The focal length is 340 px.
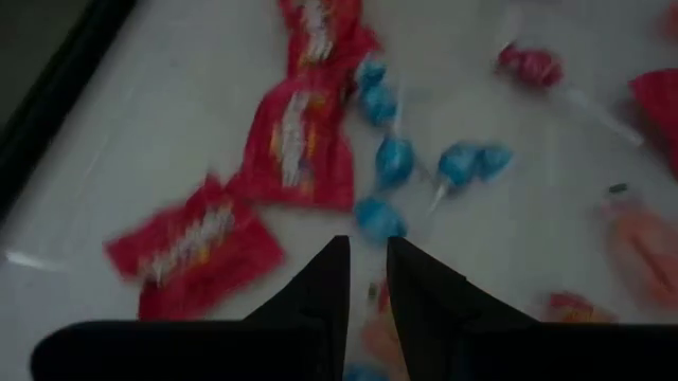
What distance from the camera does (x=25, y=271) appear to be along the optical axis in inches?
8.20

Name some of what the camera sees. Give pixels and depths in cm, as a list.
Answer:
- pink lollipop (530, 66): 20.2 cm

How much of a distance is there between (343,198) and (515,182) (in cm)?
9.6

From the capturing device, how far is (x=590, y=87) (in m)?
0.205

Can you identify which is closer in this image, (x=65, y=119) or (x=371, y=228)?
(x=371, y=228)

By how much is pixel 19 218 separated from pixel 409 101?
26.6 centimetres

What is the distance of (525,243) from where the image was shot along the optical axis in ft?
0.578

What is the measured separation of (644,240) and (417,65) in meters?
0.159

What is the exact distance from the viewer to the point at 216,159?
0.221 metres

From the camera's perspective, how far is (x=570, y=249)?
172 millimetres

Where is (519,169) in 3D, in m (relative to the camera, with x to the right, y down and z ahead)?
(0.100, -0.013, 0.192)

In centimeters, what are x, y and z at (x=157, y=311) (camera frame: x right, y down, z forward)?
(-9.3, 6.0, 17.3)

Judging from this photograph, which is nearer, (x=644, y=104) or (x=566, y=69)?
(x=644, y=104)

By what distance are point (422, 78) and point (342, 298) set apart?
0.187 m

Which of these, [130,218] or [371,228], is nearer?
[371,228]

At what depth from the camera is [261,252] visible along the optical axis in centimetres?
18.7

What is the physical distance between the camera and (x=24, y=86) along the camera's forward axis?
25.1cm

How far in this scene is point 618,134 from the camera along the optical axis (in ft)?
0.629
